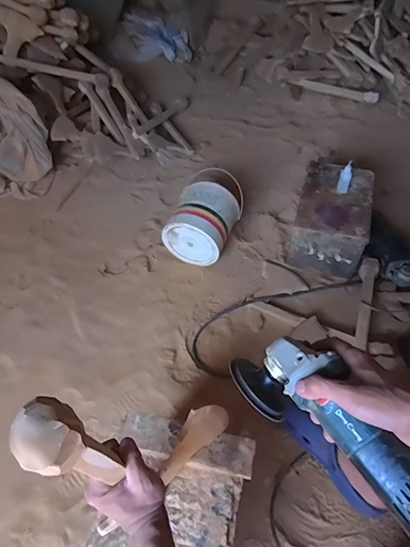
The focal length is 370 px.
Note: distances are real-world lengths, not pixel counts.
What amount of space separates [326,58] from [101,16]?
0.955 m

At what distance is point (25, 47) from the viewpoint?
130.9 centimetres

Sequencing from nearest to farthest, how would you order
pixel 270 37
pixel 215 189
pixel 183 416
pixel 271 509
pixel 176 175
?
pixel 271 509
pixel 183 416
pixel 215 189
pixel 176 175
pixel 270 37

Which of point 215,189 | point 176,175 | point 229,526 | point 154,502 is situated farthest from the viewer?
point 176,175

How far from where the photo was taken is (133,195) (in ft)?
4.322

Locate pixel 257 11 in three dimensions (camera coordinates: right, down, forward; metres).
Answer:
(0.234, -1.163, 1.639)

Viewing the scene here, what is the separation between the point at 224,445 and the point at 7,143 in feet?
3.828

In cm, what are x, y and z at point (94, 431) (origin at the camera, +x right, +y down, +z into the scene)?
(-24.1, 34.3, 80.4)

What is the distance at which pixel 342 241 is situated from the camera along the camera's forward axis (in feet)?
3.224

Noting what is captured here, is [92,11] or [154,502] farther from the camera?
[92,11]

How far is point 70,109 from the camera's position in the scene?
4.824 feet

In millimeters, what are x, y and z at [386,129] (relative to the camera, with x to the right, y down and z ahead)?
(746, -592, 1521)

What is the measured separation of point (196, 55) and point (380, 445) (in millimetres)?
2030

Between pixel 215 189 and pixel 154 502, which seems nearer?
pixel 154 502

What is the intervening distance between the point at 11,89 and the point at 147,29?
0.925m

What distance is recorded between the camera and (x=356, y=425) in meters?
0.400

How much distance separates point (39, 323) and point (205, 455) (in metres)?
0.606

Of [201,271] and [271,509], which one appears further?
[201,271]

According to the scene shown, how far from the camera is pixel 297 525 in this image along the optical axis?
2.277ft

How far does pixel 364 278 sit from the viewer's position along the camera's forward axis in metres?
1.050

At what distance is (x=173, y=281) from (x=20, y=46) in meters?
1.009

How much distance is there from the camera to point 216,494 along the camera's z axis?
0.587m

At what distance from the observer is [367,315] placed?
0.937 m
